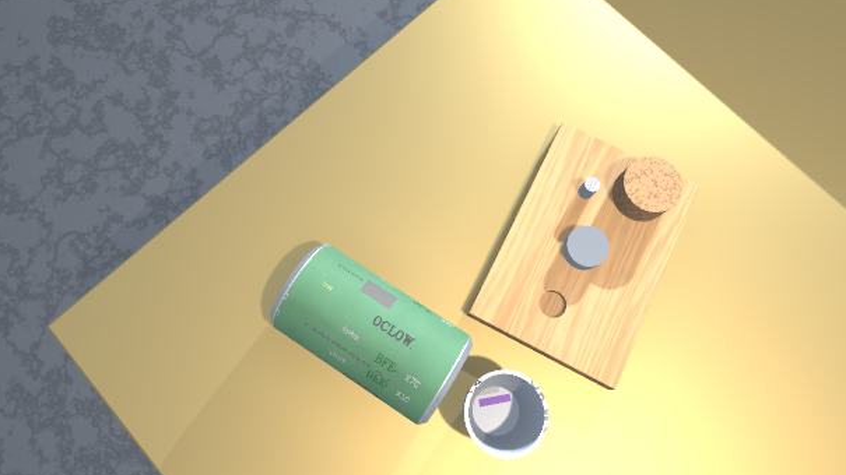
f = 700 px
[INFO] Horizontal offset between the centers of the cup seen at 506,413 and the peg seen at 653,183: 7.3 inches
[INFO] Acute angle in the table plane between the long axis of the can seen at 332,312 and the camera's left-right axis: 32 degrees
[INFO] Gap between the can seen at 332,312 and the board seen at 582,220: 0.7 inches
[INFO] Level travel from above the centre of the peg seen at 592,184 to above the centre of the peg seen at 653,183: 1.5 inches
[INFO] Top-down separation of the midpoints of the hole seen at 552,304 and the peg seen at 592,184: 3.4 inches
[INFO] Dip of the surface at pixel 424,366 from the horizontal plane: 2 degrees
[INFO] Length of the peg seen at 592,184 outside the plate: 0.8 inches
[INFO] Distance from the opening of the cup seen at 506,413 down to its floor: 2.1 inches
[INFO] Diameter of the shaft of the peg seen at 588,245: 1.1 inches
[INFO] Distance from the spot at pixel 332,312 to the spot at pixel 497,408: 5.4 inches
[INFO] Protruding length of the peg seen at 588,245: 0.6 inches
